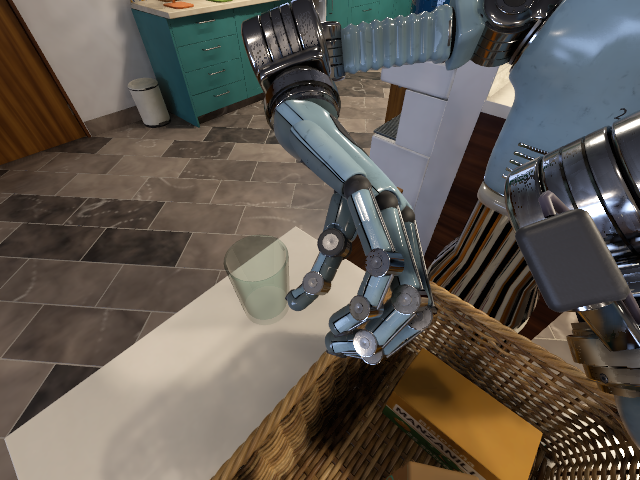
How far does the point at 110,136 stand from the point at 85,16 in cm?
90.3

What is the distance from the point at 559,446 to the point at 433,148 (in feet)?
3.573

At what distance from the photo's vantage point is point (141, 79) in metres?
2.697

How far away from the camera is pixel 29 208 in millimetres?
2068

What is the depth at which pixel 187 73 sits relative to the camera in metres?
2.574

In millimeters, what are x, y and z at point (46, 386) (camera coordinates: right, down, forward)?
(-1159, 621, 1275)

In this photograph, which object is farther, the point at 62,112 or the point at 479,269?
the point at 62,112

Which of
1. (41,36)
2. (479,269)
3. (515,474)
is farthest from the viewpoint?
(41,36)

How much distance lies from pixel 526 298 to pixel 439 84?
2.688ft

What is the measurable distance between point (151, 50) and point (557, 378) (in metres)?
3.478

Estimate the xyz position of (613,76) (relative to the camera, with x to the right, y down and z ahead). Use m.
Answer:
(0.407, -0.227, 0.417)

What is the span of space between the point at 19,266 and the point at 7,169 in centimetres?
124.5

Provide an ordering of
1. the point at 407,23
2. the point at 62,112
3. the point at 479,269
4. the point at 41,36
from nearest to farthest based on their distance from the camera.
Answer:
the point at 407,23 → the point at 479,269 → the point at 41,36 → the point at 62,112

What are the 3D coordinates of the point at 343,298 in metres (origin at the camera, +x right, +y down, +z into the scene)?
(0.036, 0.090, 0.462)

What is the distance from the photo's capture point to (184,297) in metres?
1.582

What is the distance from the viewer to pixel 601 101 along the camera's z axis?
440 millimetres

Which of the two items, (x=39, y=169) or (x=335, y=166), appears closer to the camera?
(x=335, y=166)

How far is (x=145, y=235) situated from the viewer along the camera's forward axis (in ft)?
6.215

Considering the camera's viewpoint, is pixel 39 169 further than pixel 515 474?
Yes

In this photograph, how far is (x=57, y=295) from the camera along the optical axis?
5.206 feet

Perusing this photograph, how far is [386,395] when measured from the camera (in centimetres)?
36.2

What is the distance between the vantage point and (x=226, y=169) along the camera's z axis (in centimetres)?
240.8

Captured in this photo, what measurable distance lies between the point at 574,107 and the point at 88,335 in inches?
74.81
